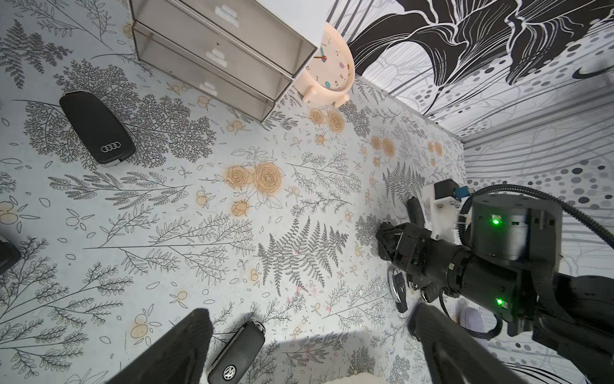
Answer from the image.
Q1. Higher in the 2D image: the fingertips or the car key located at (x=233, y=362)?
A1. the fingertips

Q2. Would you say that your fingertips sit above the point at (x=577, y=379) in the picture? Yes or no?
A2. yes

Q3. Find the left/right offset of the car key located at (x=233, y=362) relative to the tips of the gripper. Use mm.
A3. 84 mm to the left

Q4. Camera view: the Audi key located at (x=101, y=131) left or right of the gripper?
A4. left

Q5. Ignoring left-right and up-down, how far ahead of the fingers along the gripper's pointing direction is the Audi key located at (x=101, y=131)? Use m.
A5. around 0.142 m

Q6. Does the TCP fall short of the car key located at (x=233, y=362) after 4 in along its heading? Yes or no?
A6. no

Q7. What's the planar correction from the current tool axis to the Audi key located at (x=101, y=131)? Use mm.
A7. 196 mm to the left / 46 mm up

